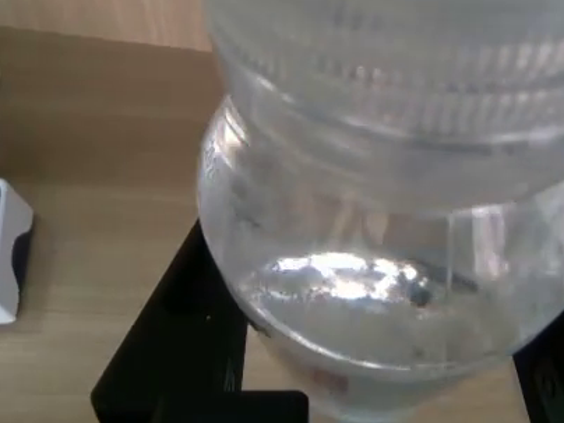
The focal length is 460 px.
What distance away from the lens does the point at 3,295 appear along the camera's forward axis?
0.34 m

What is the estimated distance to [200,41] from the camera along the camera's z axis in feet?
1.58

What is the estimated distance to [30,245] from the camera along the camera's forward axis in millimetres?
385

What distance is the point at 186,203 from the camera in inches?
16.40

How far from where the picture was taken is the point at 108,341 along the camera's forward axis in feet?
1.19
